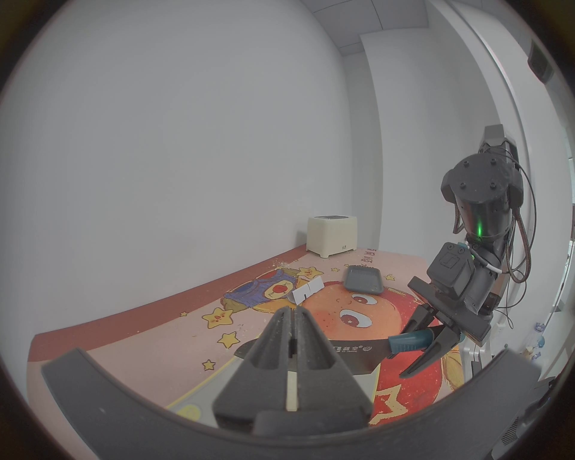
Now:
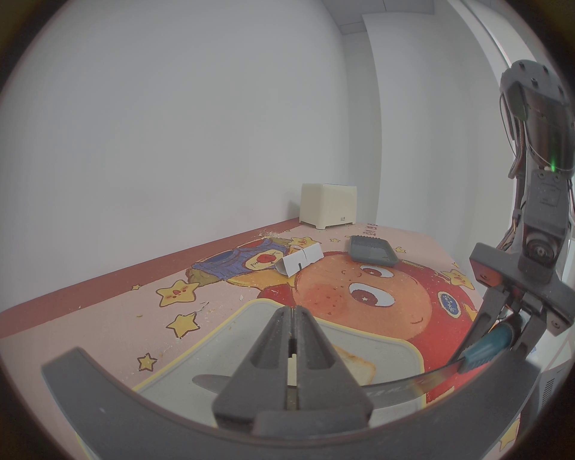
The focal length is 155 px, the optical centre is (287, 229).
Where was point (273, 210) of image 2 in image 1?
[283, 241]
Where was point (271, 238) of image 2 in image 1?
[282, 269]
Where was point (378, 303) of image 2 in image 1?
[359, 325]
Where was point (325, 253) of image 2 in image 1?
[325, 283]
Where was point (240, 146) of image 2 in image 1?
[255, 191]
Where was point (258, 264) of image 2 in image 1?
[274, 294]
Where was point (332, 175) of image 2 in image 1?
[337, 200]
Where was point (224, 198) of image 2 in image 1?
[243, 237]
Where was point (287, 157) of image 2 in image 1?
[295, 192]
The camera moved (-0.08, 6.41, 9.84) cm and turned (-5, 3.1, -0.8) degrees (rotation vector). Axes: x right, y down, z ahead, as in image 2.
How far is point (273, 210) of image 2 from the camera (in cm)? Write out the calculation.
Same point in image 1: (283, 241)
Lens distortion: small
With the camera's turn undone = (283, 241) rotated by (5, -3.1, 0.8) degrees = (275, 227)
Parallax in y = 227 - 210 = 17 px
Pixels from centre = 227 - 229 = -2 px
Depth = (focal length * move down - pixels from centre * move ahead) / parallax = (155 * 6.41 - (-2) * 9.84) / 17 = (993.55 - (-19.68)) / 17 = 1013.23 / 17 = 59.6 cm
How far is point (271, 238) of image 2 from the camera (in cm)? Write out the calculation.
Same point in image 1: (282, 269)
Lens distortion: small
With the camera's turn undone = (282, 269) rotated by (5, -3.1, 0.8) degrees = (273, 255)
Parallax in y = 255 - 238 = 17 px
Pixels from centre = 255 - 229 = 26 px
Depth = (focal length * move down - pixels from centre * move ahead) / parallax = (155 * 6.41 - 26 * 9.84) / 17 = (993.55 - 255.84) / 17 = 737.71 / 17 = 43.4 cm
